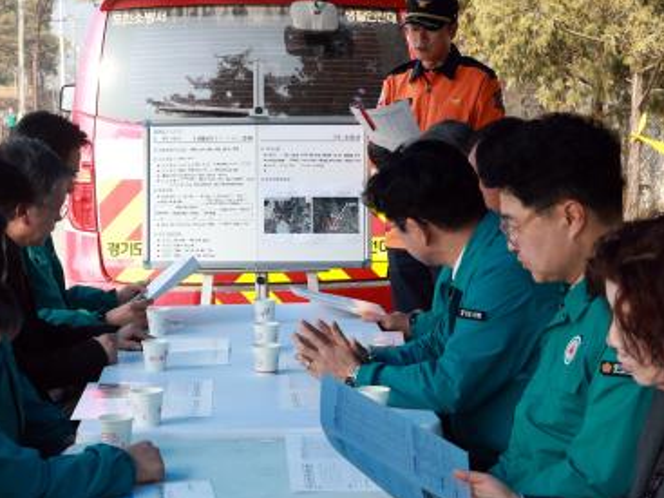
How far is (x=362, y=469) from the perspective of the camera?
260 centimetres

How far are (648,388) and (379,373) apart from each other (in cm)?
131

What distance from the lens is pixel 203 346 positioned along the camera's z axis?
180 inches

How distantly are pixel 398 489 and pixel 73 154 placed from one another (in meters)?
3.46

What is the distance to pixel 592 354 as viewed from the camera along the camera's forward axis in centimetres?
285

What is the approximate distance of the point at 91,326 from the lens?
465 cm

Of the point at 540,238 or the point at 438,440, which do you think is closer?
the point at 438,440

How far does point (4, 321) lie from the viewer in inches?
84.7

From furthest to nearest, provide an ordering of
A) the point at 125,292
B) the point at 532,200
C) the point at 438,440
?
the point at 125,292 → the point at 532,200 → the point at 438,440

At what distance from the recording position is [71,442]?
372cm

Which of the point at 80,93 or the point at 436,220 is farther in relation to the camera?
the point at 80,93

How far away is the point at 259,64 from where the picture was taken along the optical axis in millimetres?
6345

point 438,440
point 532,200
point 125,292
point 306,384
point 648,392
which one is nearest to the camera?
point 438,440

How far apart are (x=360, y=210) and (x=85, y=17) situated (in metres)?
1.91

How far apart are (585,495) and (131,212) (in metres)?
3.84

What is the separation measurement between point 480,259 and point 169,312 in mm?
1646

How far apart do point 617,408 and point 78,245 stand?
13.3ft

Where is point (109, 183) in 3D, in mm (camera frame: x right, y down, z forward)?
(-1039, -304, 6265)

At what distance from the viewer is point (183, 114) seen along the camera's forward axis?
6.27 m

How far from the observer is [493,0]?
12.9 metres

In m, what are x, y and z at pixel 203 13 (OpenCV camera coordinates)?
(-0.60, -1.10, 6.37)

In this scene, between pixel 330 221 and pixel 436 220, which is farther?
pixel 330 221

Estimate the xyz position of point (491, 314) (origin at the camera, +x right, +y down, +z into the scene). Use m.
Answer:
(0.44, 0.18, 3.77)
